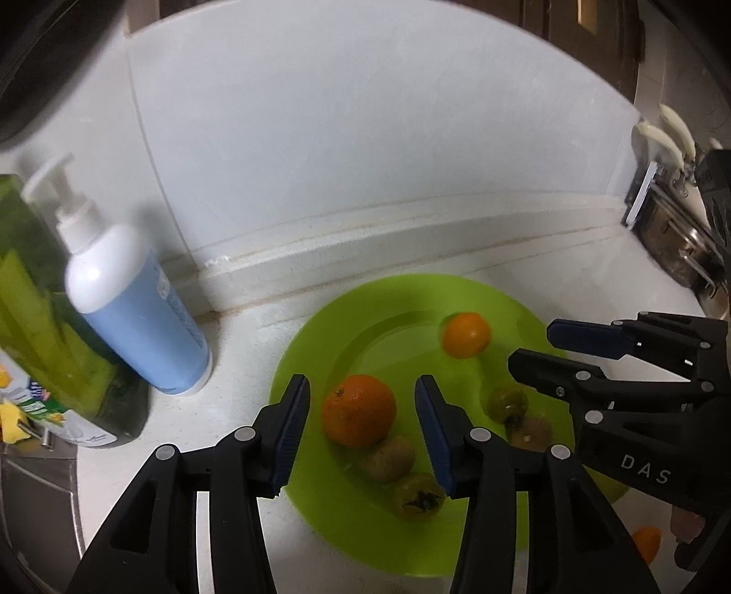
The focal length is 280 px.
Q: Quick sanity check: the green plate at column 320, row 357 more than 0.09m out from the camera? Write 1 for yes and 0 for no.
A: 1
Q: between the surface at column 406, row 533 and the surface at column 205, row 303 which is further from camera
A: surface at column 205, row 303
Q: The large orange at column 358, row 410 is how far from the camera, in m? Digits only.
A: 0.137
